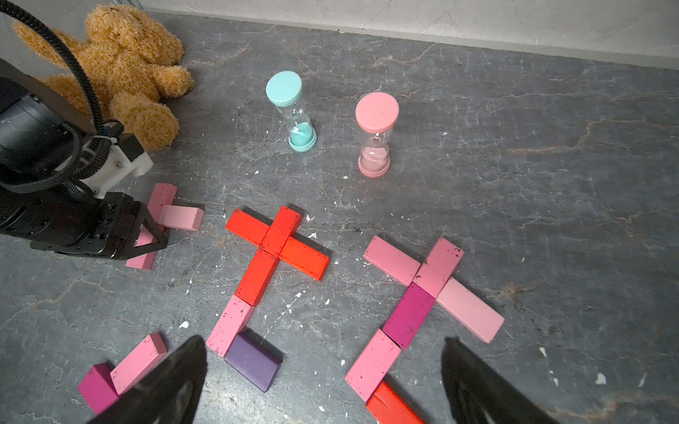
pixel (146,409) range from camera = 2.5 in.
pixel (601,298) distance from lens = 9.6 in.
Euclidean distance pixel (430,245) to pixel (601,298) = 6.6 in.
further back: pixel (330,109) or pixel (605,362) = Pixel (330,109).
